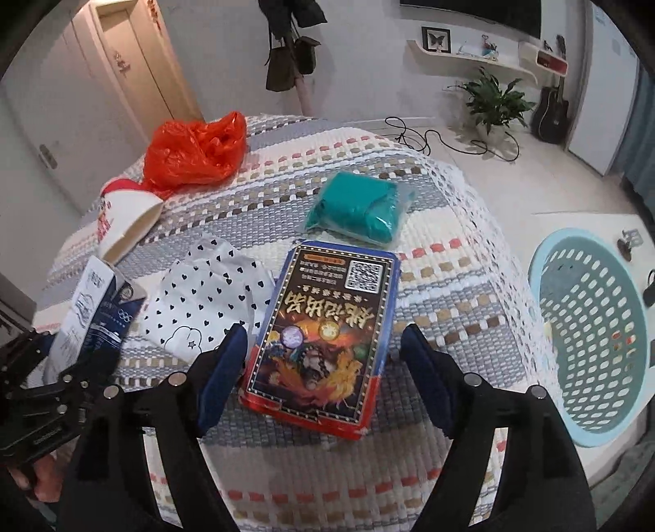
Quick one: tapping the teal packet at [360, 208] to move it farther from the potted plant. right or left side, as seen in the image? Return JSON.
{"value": "right"}

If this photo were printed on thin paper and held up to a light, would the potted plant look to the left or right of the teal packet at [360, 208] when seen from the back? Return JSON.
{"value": "left"}

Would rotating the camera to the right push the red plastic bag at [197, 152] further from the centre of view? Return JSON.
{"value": "yes"}

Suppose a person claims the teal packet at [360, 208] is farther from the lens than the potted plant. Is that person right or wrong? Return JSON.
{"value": "wrong"}

